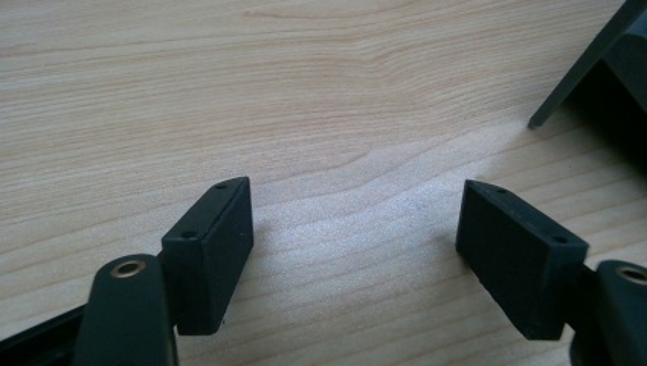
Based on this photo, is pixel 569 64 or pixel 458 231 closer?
pixel 458 231

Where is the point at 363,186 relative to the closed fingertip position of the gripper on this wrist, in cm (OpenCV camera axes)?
(0.5, -0.6, 0.5)

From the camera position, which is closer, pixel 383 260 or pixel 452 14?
pixel 383 260

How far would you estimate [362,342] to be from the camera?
94mm

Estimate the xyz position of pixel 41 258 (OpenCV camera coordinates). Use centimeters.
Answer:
(-9.0, 2.4, 10.5)

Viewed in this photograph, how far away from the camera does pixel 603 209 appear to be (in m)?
0.114

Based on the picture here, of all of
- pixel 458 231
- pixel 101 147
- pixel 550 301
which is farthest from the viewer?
pixel 101 147

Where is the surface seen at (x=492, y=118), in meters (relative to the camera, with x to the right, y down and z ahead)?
(0.068, -0.027, 0.134)

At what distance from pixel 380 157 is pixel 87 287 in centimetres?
10.5

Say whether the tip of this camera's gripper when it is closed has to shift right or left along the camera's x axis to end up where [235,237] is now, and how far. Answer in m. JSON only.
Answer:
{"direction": "left", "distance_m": 0.032}

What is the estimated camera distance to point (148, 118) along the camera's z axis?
13.3 cm

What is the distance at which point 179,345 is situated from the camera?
91mm

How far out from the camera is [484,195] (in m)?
0.080

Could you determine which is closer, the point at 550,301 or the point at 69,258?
the point at 550,301

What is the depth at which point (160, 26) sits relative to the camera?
0.161 metres

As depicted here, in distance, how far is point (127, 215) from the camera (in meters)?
0.112

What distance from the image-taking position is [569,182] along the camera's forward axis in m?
0.119

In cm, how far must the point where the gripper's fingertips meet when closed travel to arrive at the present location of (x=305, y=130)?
3.7

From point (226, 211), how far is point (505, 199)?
0.066 meters

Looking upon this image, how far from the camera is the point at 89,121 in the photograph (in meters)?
0.132

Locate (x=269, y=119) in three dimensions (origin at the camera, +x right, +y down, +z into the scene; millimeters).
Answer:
(-22, -26, 133)

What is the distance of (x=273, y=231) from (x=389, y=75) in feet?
0.281

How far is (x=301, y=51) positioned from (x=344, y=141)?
54mm

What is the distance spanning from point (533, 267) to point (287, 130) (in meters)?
0.094

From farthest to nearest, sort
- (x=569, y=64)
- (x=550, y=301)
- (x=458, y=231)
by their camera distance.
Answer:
(x=569, y=64) → (x=458, y=231) → (x=550, y=301)

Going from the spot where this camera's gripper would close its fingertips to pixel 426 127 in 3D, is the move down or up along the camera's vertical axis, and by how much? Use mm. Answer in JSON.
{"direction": "up", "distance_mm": 30}

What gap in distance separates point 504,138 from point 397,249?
0.213ft
